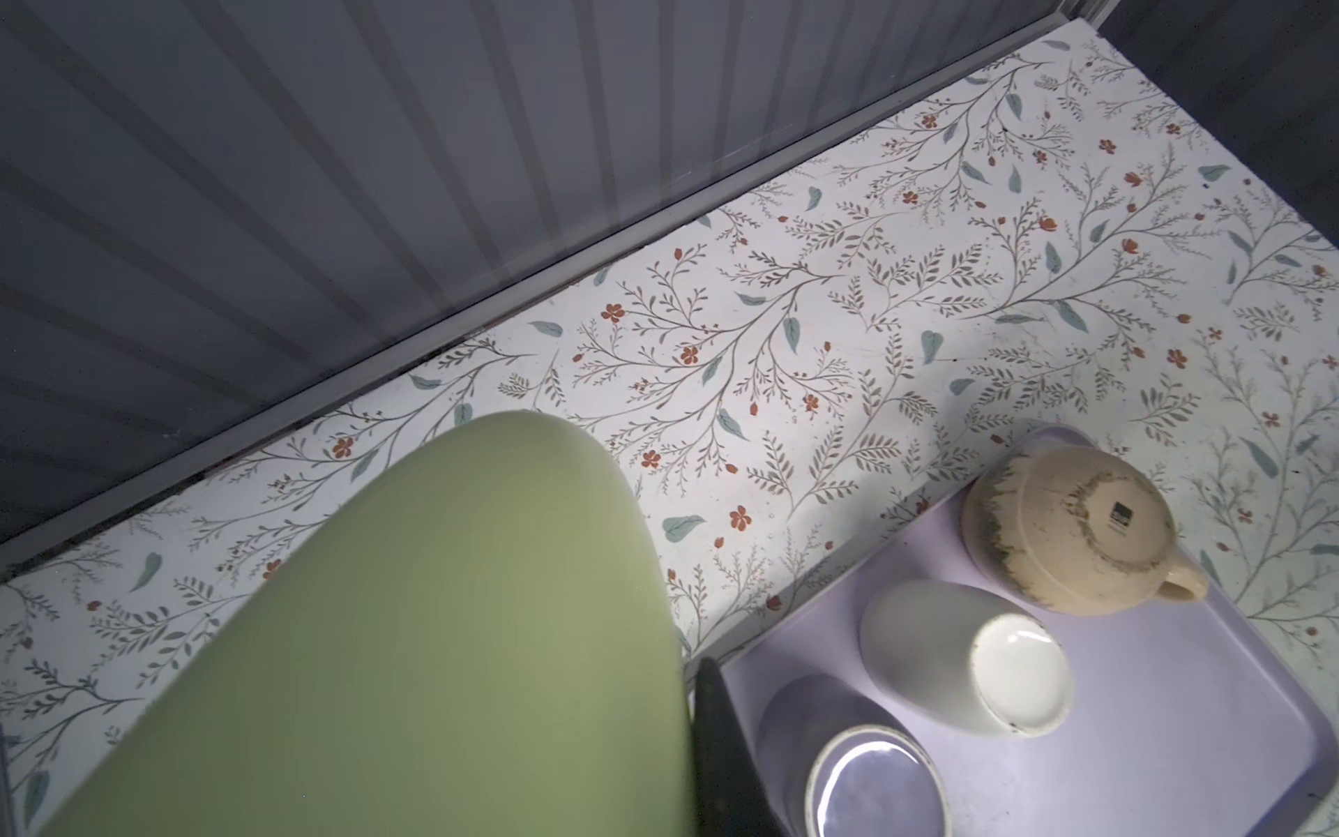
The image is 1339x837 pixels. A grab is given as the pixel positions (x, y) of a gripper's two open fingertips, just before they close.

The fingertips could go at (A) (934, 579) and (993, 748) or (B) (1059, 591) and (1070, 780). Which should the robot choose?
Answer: A

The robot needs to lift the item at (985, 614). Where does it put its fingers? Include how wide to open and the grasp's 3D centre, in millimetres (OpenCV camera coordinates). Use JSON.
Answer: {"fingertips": [[962, 753], [967, 569]], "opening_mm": 90, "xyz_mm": [166, 125, 264]}

